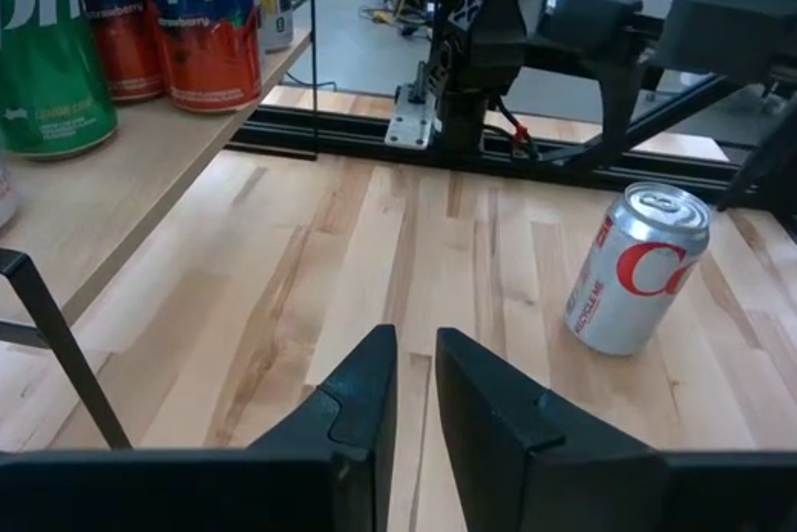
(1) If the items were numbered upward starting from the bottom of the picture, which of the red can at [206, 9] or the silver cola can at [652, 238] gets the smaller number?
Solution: the silver cola can
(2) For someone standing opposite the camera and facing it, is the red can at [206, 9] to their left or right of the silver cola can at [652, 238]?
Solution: right
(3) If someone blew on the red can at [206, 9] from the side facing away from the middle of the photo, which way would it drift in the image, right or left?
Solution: right
